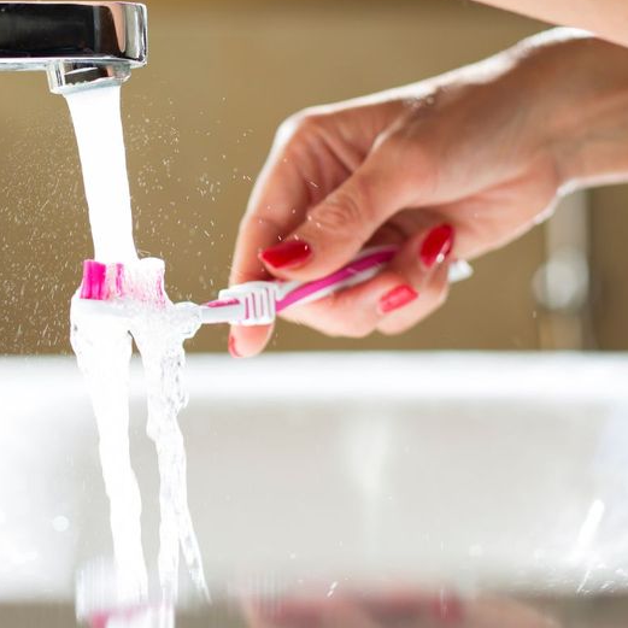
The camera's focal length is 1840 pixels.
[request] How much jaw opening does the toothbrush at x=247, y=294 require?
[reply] 0.015 m
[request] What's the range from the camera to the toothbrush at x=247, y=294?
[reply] 0.622 m
